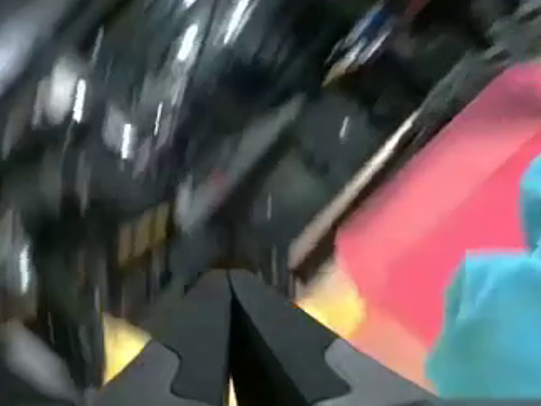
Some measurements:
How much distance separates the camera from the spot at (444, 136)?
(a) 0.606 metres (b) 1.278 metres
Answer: a
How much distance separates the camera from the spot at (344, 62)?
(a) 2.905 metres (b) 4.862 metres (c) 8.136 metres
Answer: a
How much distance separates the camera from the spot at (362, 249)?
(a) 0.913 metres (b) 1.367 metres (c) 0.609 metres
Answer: c
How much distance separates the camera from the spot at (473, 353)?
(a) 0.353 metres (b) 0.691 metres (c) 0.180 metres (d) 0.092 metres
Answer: a
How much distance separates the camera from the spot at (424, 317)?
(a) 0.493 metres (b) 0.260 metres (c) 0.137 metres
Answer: a
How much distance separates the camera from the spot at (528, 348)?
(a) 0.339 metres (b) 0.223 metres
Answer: a
